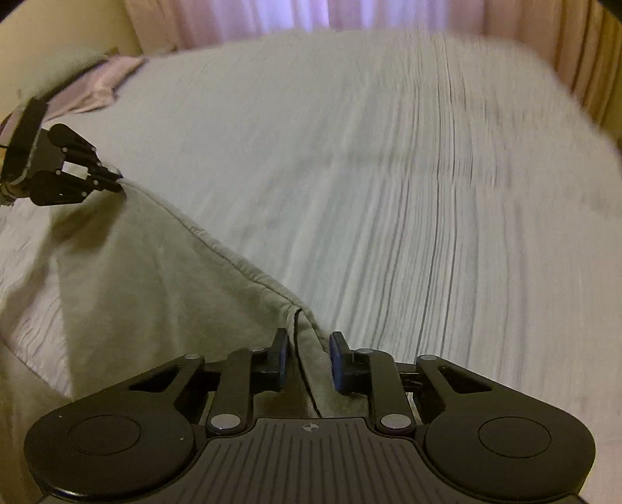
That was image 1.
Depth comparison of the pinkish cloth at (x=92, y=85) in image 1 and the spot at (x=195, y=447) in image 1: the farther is the pinkish cloth at (x=92, y=85) in image 1.
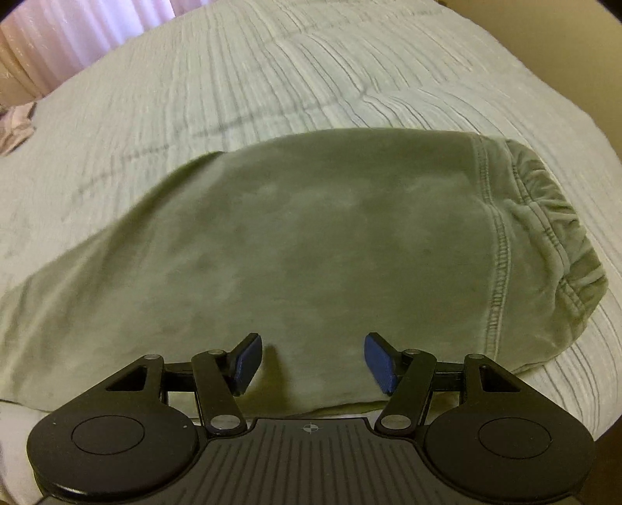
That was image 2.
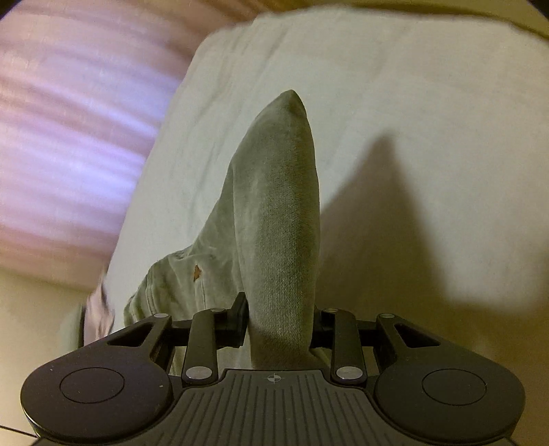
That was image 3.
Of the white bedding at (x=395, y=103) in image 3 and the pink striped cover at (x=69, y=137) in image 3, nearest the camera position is the white bedding.
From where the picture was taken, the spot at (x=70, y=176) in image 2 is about thirty-seven centimetres away.
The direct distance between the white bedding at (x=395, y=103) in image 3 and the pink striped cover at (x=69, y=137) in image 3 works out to one hundred sixty-six centimetres.
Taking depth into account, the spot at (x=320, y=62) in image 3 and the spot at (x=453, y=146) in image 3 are twenty-four centimetres apart.
